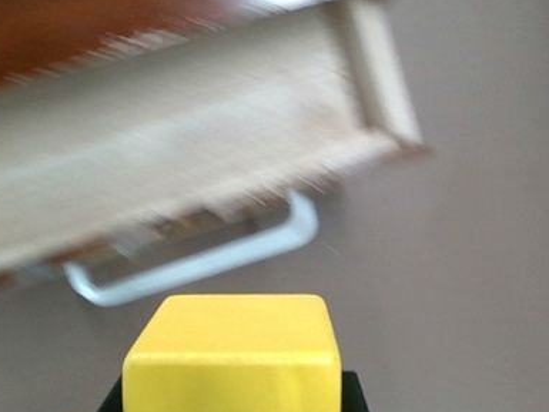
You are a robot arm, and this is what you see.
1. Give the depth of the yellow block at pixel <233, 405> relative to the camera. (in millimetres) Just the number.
129
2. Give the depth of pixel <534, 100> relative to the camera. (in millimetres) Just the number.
553
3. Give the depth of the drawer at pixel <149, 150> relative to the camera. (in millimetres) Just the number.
401
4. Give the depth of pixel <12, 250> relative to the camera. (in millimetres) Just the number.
373
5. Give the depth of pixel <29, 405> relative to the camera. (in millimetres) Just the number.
516
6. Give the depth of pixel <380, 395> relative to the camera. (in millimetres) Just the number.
546
